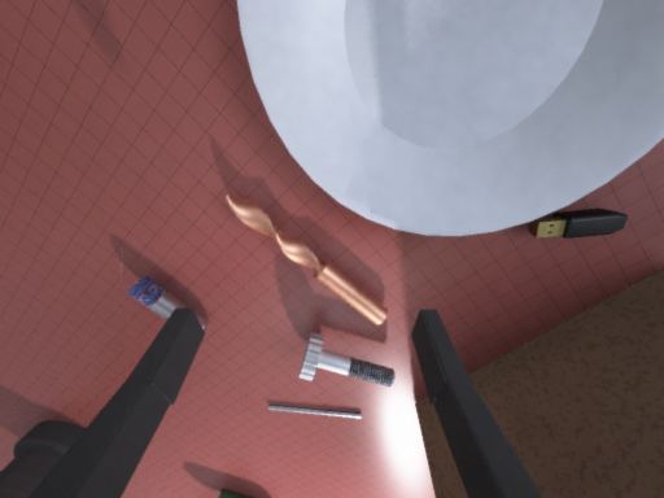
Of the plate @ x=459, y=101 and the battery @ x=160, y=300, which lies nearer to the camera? the plate
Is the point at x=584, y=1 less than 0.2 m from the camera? yes
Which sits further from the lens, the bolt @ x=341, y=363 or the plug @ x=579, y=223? the bolt
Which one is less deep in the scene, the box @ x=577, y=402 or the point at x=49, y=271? the box @ x=577, y=402
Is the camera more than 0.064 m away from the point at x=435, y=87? yes
